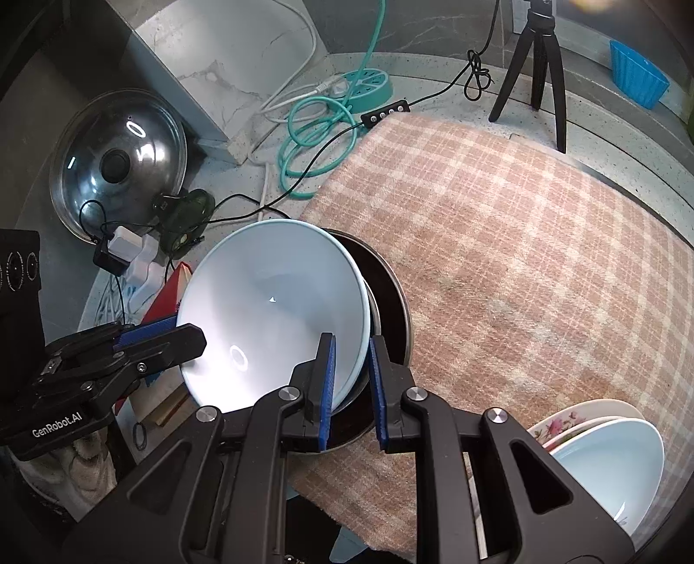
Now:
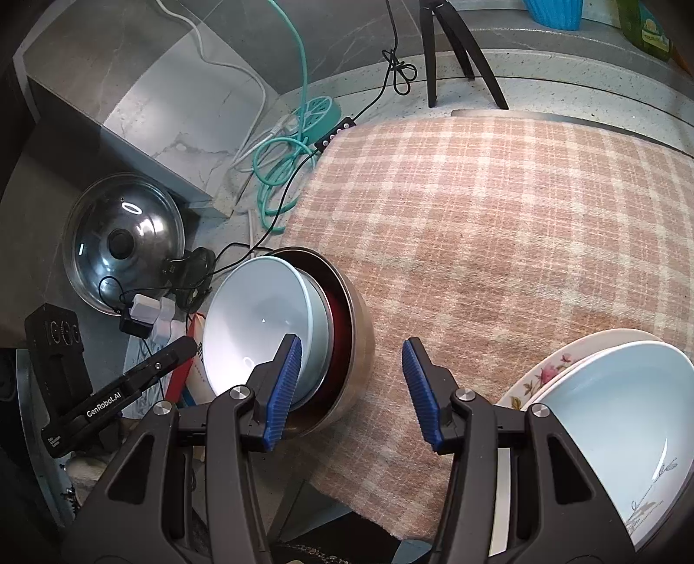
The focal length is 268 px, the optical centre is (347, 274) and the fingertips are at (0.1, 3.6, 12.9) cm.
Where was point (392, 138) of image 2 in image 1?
[452, 140]
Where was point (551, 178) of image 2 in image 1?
[595, 242]
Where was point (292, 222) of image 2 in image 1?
[322, 194]
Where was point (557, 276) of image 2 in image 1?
[579, 336]
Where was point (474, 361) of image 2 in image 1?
[489, 396]
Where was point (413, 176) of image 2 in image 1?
[469, 189]
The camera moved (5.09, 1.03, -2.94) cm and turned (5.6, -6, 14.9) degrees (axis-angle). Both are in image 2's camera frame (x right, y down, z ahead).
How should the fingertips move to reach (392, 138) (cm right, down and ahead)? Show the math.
Same point in image 1: (452, 140)
Lens distortion: too large to triangulate
Depth ≈ 29.0 cm
Right of the camera ≈ 5.3 cm
Down from the camera ≈ -16.3 cm
From the fingertips = (right, down, depth) - fingertips = (5.3, -16.3, 29.0) - (0.1, 3.6, 12.9) = (5.2, -19.9, 16.1) cm
Would closing now pinch that exact spot? no
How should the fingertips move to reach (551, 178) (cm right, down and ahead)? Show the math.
Same point in image 1: (595, 242)
Lens distortion: too large to triangulate
Depth ≈ 17.7 cm
Right of the camera ≈ 18.2 cm
Down from the camera ≈ -8.5 cm
From the fingertips = (right, down, depth) - fingertips = (18.2, -8.5, 17.7) - (0.1, 3.6, 12.9) = (18.1, -12.1, 4.8) cm
Would closing now pinch that exact spot? no
